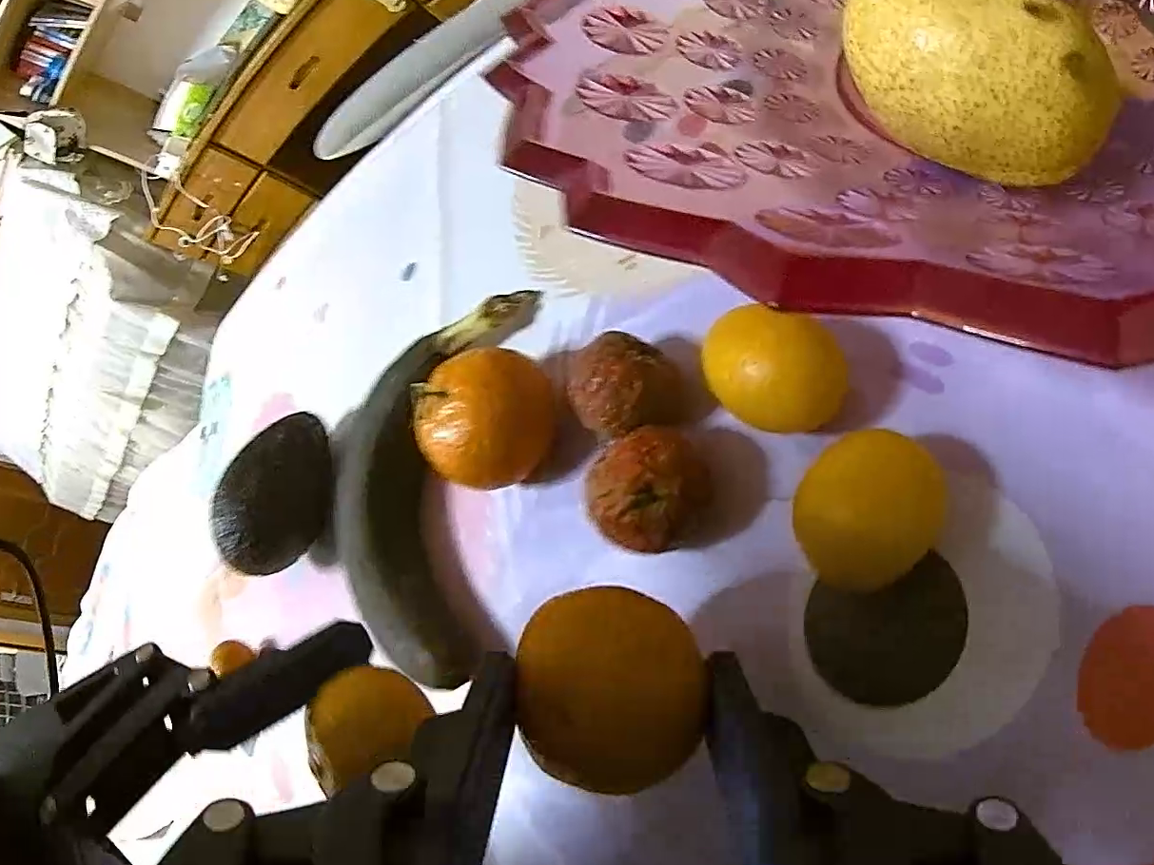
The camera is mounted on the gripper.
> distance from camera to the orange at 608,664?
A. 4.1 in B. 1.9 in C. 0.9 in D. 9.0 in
A.
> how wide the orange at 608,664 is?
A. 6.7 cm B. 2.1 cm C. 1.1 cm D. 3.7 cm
D.
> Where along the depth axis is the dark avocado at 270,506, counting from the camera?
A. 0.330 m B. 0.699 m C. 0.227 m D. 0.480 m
C.
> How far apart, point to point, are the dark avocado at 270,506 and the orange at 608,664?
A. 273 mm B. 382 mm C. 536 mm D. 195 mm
D.
